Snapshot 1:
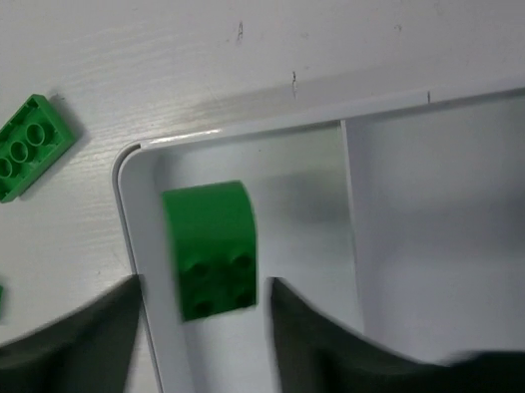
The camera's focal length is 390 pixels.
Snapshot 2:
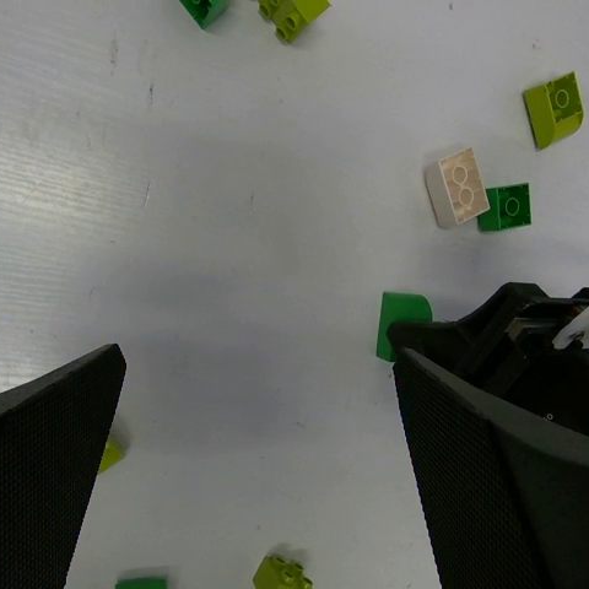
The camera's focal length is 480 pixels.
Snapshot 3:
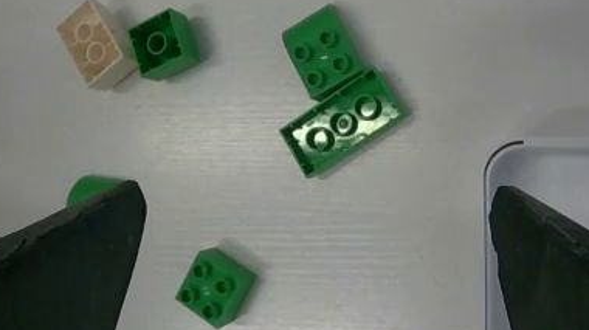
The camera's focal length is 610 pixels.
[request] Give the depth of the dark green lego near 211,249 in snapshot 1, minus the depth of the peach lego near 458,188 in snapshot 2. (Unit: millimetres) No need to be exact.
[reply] -198 millimetres
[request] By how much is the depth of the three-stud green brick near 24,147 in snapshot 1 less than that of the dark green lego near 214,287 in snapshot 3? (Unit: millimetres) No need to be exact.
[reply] 99 millimetres
